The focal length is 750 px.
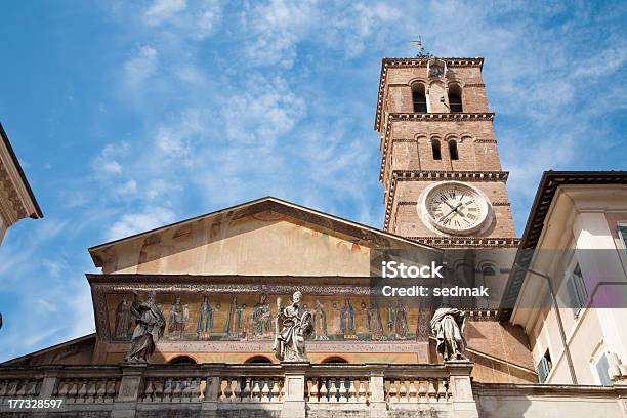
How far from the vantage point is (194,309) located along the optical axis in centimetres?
1997

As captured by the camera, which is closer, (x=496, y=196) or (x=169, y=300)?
(x=169, y=300)

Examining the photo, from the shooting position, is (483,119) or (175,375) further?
(483,119)

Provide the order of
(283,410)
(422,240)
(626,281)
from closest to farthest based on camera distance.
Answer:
(283,410) < (626,281) < (422,240)

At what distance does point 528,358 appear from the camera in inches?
930

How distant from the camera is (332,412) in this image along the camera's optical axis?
13562 mm

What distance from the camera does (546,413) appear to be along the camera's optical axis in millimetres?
14211

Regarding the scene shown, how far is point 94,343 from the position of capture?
19.9 m

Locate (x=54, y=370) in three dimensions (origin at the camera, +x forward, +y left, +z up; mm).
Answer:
(14148, 4889, -3049)

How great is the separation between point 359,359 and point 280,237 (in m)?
4.54

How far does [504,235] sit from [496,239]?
1.55 ft

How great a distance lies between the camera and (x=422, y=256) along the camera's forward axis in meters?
21.6

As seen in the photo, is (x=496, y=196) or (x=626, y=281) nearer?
(x=626, y=281)

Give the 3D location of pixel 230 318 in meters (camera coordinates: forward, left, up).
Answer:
(19.88, 2.22, -2.90)

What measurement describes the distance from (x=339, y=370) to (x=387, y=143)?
2489 cm

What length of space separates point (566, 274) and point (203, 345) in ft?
30.5

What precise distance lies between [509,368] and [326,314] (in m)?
7.31

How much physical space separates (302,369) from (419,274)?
7941mm

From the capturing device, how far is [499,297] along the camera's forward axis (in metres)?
29.5

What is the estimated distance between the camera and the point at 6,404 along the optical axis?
13.9m

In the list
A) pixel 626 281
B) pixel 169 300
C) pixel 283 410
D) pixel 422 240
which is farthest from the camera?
pixel 422 240

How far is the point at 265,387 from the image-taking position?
549 inches

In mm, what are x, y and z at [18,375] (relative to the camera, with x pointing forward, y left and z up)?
(14273, 5616, -3174)
